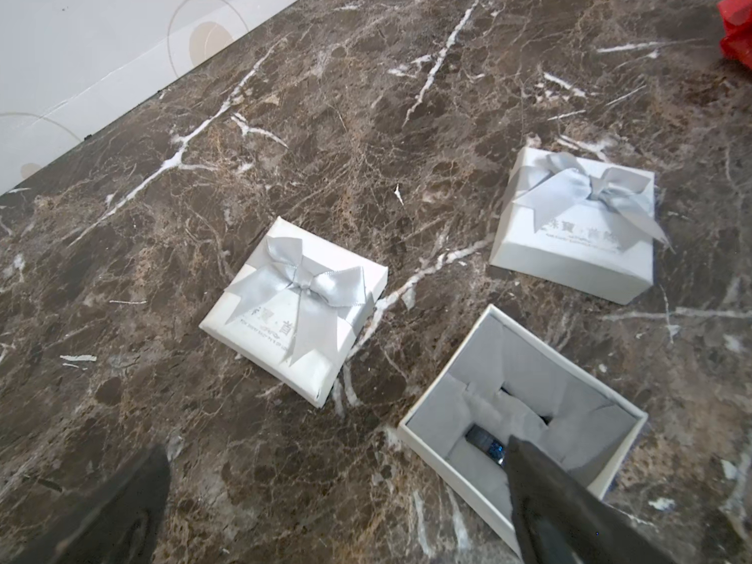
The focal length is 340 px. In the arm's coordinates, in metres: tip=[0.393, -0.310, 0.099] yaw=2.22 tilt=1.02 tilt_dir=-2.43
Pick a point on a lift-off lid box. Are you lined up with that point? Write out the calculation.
Lift-off lid box: pixel (519, 422)
Going straight down, the gripper lands at: (356, 472)
Offset right in the picture ≈ 0.074 m
Offset up in the picture ≈ 0.017 m
Picture right, in the arm's axes = (cos(yaw), sin(yaw)) = (cos(2.22), sin(2.22)) = (-0.605, 0.797)
Picture up, in the arm's axes = (-sin(yaw), cos(yaw)) = (-0.797, -0.605)
Move = offset right × picture right + offset up × picture up = 0.074 × (-0.605, 0.797) + 0.017 × (-0.797, -0.605) = (-0.058, 0.049) m
New position = tip + move = (0.393, -0.310) + (-0.058, 0.049) = (0.335, -0.261) m
Distance to move = √((-0.058)² + 0.049²) = 0.076 m
Lined up (within 0.02 m)? 0.076 ≥ 0.02, so no
